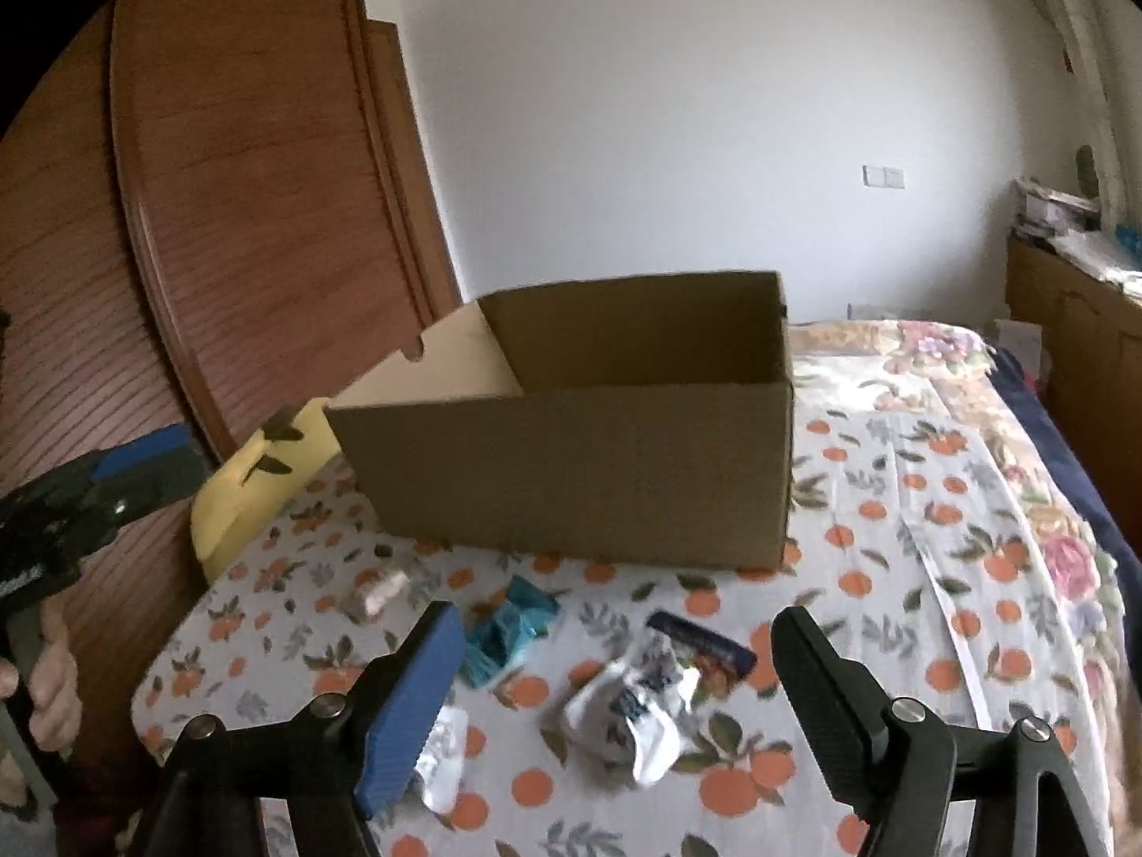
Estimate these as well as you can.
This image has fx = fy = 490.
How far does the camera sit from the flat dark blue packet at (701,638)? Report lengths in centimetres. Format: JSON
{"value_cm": 23.2}
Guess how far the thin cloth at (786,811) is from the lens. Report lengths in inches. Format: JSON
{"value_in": 6.4}
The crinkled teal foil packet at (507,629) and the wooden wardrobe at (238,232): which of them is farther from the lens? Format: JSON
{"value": "wooden wardrobe"}
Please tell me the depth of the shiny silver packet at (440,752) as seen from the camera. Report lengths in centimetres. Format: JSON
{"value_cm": 20.3}
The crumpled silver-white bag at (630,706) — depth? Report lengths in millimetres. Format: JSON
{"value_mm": 204}
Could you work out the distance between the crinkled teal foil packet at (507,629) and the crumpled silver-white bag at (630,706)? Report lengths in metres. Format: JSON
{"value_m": 0.088}
